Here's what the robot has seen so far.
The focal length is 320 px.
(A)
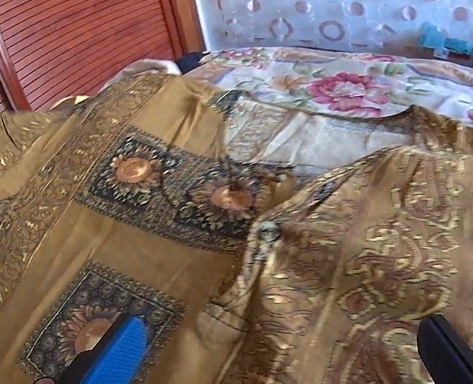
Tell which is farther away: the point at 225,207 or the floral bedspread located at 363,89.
the floral bedspread located at 363,89

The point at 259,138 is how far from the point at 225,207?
8.8 centimetres

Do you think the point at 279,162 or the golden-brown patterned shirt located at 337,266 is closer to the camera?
the golden-brown patterned shirt located at 337,266

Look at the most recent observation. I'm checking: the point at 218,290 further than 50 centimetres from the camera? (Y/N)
N

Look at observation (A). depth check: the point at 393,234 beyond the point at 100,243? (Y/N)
N

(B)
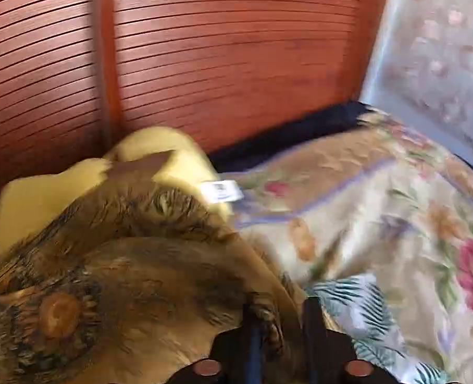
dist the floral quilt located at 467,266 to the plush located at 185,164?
62.4 centimetres

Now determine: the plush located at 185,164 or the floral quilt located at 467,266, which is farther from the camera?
the floral quilt

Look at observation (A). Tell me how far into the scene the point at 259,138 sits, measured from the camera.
29.0 centimetres

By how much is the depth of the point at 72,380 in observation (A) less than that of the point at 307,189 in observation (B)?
59.0 centimetres

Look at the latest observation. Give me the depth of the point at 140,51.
51.7 centimetres

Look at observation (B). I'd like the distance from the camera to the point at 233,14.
57.2 centimetres

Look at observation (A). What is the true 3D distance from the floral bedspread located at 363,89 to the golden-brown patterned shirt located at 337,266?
85.4 centimetres

